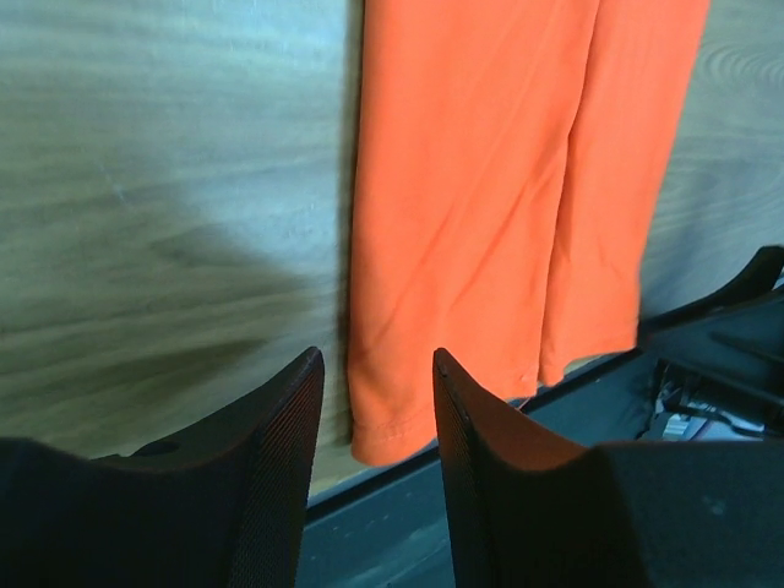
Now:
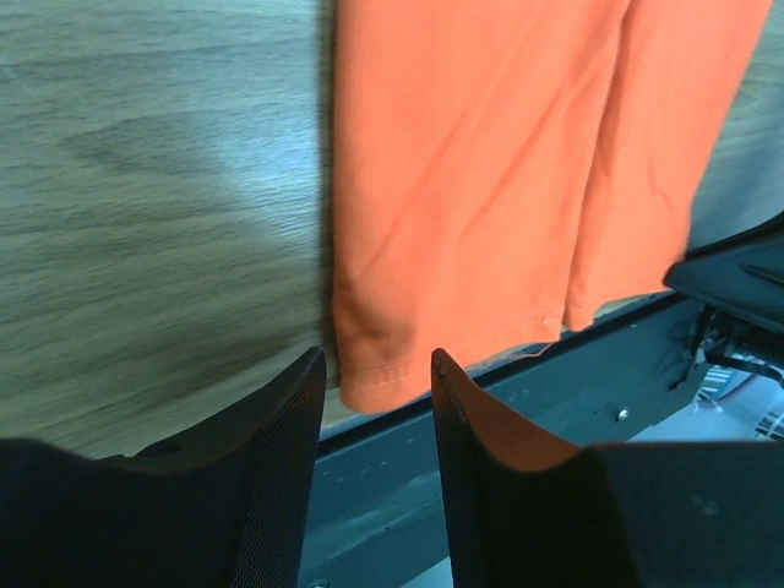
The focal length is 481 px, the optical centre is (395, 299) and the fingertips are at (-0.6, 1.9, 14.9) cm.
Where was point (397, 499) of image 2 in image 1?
[397, 554]
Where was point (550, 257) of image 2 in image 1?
[524, 323]
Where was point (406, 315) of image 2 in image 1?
[409, 377]
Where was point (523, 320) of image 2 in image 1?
[505, 378]
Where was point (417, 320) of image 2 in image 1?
[418, 381]
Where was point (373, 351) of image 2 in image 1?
[382, 409]
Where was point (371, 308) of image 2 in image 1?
[381, 371]
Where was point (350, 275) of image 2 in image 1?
[364, 344]
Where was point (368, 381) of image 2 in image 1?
[378, 436]
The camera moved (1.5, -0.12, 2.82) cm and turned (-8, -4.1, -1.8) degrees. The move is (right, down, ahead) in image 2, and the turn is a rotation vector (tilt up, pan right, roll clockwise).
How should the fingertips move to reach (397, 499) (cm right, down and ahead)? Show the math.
In image 1: (397, 554)
Lens distortion: small
Without the rotation = (397, 554) rotated by (8, 4.1, 1.8) degrees = (424, 474)
Parallax in x = 424 - 397 = 27 px
Pixels from centre = 424 - 395 = 29 px
Depth = (focal length × move right - pixels from centre × move ahead) / parallax = (481 × 1.5 - 29 × 2.82) / 27 = (721.5 - 81.78) / 27 = 639.72 / 27 = 23.7 cm
Right of the camera = (x - centre x) × depth / focal length = (397 - 395) × 23.7 / 481 = 0.1 cm
Down from the camera = (y - centre y) × depth / focal length = (499 - 299) × 23.7 / 481 = 9.9 cm
From the fingertips = (right, down, depth) - fingertips = (0.1, 9.9, 23.7) - (-0.6, 1.9, 14.9) = (0.7, 8.0, 8.8) cm
If I closed now, would that point be between the fingertips? no
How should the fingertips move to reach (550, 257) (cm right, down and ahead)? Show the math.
In image 1: (524, 323)
Lens distortion: small
Without the rotation = (524, 323) rotated by (8, 4.1, 1.8) degrees = (562, 260)
Parallax in x = 562 - 550 = 12 px
Pixels from centre = 562 - 395 = 167 px
Depth = (focal length × move right - pixels from centre × move ahead) / parallax = (481 × 1.5 - 167 × 2.82) / 12 = (721.5 - 470.94) / 12 = 250.56 / 12 = 20.9 cm
Right of the camera = (x - centre x) × depth / focal length = (550 - 395) × 20.9 / 481 = 6.7 cm
Down from the camera = (y - centre y) × depth / focal length = (257 - 299) × 20.9 / 481 = -1.8 cm
From the fingertips = (right, down, depth) - fingertips = (6.7, -1.8, 20.9) - (-0.6, 1.9, 14.9) = (7.3, -3.7, 6.0) cm
If I closed now, would that point be between the fingertips? no
